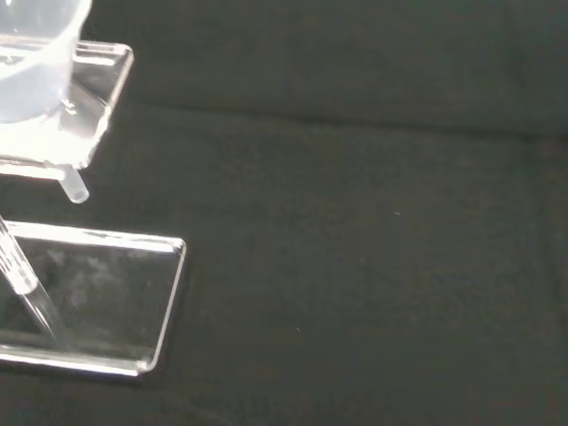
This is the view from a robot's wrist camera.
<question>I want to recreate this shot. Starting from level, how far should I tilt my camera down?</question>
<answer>53 degrees.</answer>
